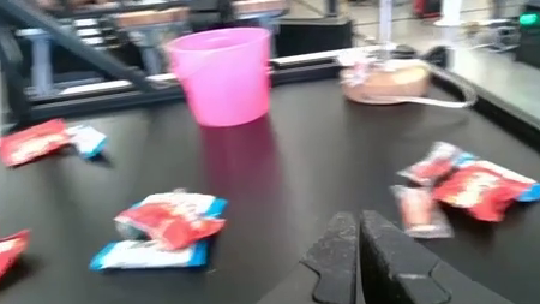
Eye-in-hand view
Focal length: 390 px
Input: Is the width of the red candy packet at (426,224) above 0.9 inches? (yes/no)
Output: Yes
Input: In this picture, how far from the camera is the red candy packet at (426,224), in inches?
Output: 13.6 inches
